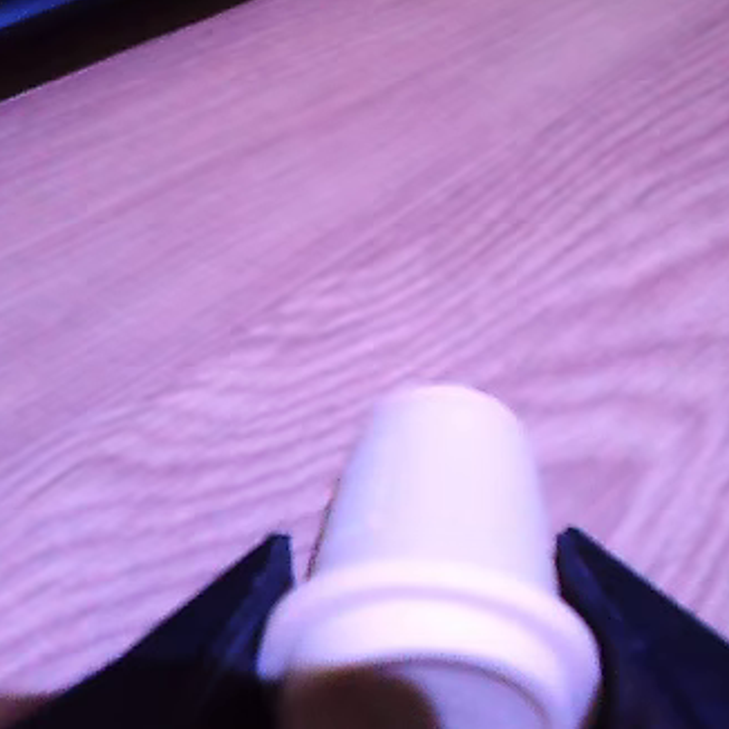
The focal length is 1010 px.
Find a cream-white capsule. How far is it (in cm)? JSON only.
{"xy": [432, 604], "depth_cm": 9.4}
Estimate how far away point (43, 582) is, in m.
0.14
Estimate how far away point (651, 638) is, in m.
0.10
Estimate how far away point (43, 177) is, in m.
0.19
